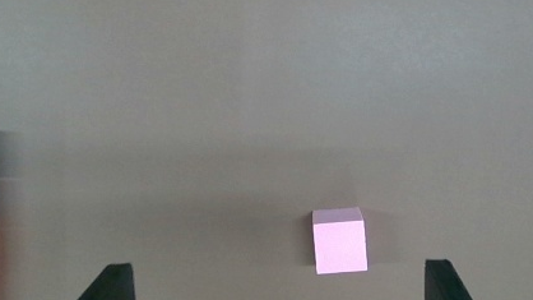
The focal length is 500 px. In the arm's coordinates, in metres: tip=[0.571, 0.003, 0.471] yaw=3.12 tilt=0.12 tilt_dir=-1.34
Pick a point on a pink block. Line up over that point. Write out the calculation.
Pink block: pixel (339, 235)
Where the gripper would land: (313, 137)
Error right in the picture ≈ 0.031 m
Error up in the picture ≈ -0.111 m
Picture right, in the arm's axes = (cos(yaw), sin(yaw)) = (cos(3.12), sin(3.12)) = (-1.000, 0.022)
Picture up, in the arm's axes = (-sin(yaw), cos(yaw)) = (-0.022, -1.000)
Move = error right × picture right + error up × picture up = 0.031 × (-1.000, 0.022) + (-0.111) × (-0.022, -1.000) = (-0.029, 0.112) m
New position = tip + move = (0.571, 0.003) + (-0.029, 0.112) = (0.542, 0.115) m
Length of the move = √((-0.029)² + 0.112²) = 0.116 m
Lined up already (within 0.02 m)? 0.116 ≥ 0.02, so no
